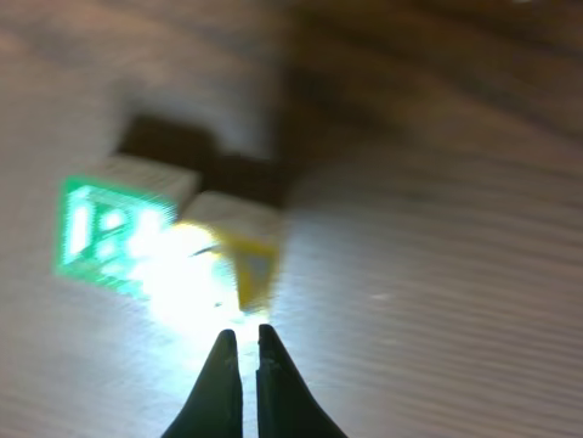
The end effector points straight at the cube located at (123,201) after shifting 1.1 inches left and 1.3 inches up.
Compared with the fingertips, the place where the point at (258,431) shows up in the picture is lower.
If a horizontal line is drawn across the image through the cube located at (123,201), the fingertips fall below it.
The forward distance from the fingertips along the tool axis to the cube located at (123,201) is 0.8 inches.
